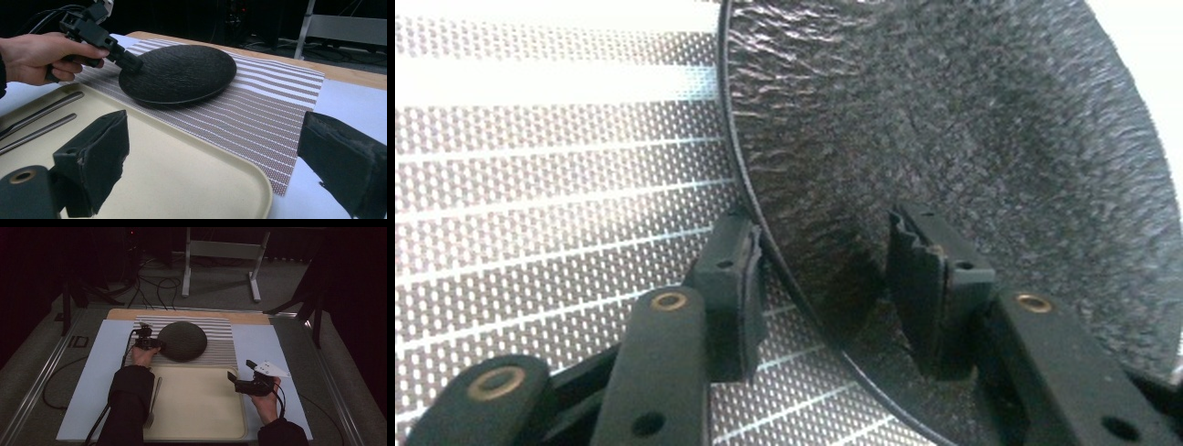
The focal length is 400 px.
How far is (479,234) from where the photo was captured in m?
0.084

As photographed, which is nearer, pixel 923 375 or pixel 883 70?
pixel 923 375

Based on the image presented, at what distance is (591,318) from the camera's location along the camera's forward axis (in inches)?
3.51

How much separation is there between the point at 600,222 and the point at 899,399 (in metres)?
0.077

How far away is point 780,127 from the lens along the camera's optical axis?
0.088 metres

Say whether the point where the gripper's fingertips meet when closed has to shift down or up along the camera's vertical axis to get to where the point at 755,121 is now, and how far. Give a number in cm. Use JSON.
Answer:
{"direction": "up", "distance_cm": 2.9}

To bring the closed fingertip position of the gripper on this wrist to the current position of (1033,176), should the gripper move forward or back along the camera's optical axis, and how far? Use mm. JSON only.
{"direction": "forward", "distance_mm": 44}

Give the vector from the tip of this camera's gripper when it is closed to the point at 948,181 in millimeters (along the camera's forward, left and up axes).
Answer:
(13, -40, 21)

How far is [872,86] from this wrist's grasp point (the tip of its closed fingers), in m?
0.049

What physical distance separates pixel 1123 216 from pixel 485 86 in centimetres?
22.5

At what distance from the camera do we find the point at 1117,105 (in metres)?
0.182

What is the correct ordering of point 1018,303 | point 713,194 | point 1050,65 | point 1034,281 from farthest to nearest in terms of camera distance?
point 1050,65 → point 1034,281 → point 713,194 → point 1018,303

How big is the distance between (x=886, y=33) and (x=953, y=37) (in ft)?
0.138

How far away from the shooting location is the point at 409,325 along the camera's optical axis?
0.076 m

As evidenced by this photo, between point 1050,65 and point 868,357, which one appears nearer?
point 868,357

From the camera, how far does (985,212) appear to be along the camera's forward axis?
0.436 feet

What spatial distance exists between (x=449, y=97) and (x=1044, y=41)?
21.3 centimetres

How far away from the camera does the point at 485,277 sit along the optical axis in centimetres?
8.3

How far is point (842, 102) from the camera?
10.4cm

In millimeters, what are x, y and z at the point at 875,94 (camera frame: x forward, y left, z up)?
(115, -25, 37)

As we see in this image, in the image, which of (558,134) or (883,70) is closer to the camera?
(558,134)

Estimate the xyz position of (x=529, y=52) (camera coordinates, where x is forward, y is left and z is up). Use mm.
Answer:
(98, 64, 42)

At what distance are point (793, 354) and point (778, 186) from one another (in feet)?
0.159

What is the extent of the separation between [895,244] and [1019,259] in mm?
71

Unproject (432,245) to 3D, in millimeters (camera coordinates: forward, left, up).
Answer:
(80, 72, -5)

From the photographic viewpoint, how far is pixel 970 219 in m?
0.127

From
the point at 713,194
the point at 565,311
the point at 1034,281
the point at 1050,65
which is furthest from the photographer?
the point at 1050,65
